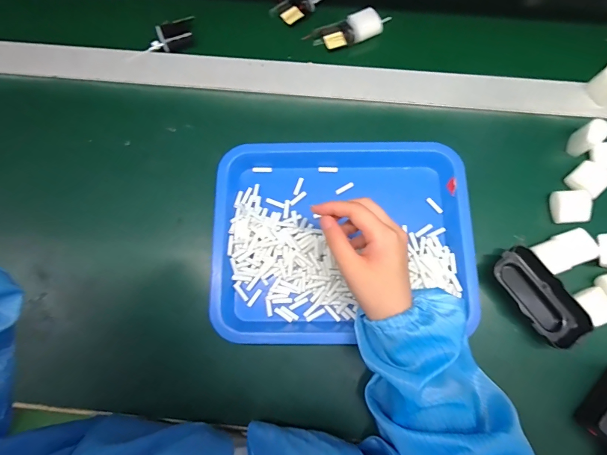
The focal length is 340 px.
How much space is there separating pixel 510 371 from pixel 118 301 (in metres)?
0.459

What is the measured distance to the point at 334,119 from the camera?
45.0 centimetres

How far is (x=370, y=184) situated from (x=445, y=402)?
0.243 meters

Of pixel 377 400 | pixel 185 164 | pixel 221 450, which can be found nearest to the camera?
pixel 221 450

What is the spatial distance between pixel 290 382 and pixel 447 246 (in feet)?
0.777

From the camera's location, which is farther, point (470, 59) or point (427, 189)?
point (470, 59)

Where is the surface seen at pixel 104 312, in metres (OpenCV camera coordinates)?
(-0.238, 0.101, 0.409)

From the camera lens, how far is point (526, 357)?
0.371 m

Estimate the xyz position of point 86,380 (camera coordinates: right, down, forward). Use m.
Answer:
(-0.247, 0.174, 0.390)

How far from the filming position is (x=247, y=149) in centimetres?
40.5

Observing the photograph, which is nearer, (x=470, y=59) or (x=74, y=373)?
(x=74, y=373)

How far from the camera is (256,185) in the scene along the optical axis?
421 mm

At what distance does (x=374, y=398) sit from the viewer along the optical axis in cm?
34.6

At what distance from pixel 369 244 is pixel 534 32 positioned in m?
0.526

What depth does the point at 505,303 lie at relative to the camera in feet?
1.298

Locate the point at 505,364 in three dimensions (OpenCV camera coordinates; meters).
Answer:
(0.226, 0.154, 0.383)

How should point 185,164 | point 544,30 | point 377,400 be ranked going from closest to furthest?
point 377,400, point 185,164, point 544,30

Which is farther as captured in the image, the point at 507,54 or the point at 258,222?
the point at 507,54

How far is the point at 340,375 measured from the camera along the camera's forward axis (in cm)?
38.1

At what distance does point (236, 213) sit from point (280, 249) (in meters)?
0.070

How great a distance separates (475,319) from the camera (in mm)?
357

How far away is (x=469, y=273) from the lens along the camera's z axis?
1.219ft

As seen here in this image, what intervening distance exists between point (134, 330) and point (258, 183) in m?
0.230
